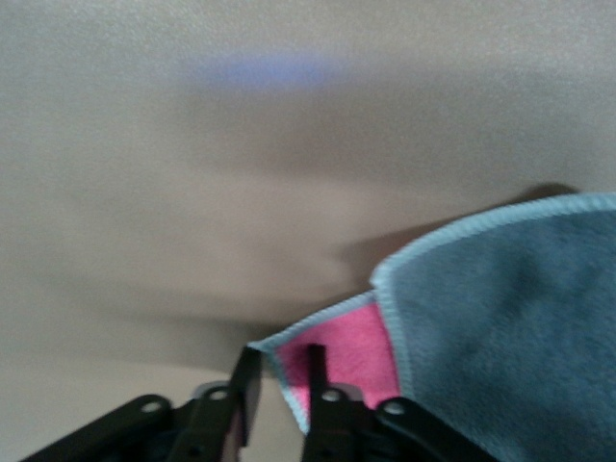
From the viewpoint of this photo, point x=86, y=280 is 15.2 cm away.
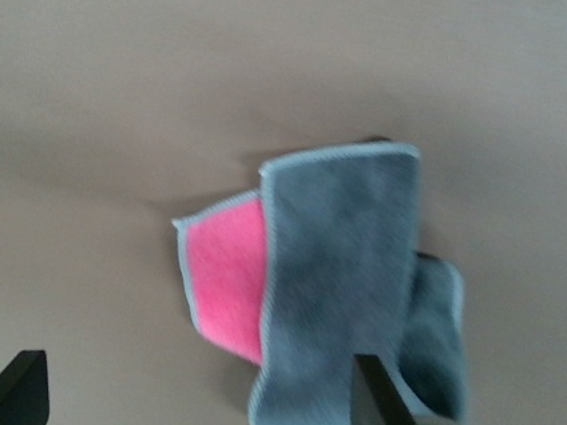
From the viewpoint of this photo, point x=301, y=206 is 28.5 cm away.
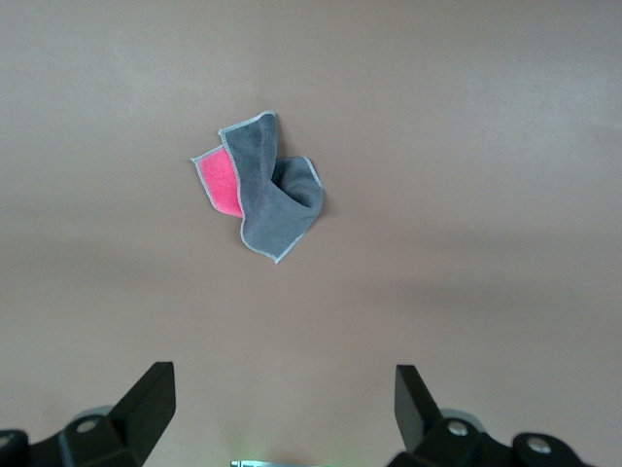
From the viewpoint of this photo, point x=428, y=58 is 51.3 cm away.
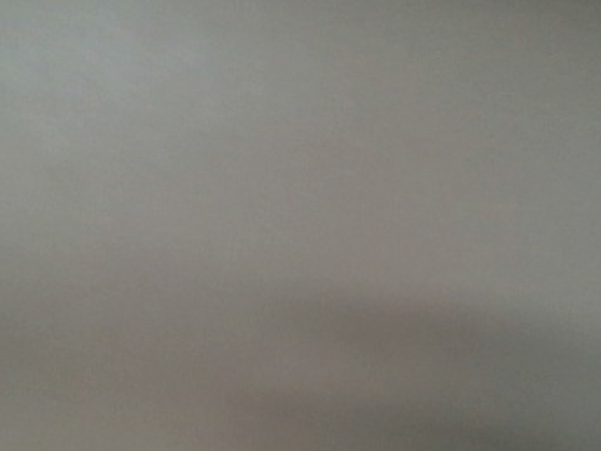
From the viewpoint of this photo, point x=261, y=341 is 50.4 cm away.
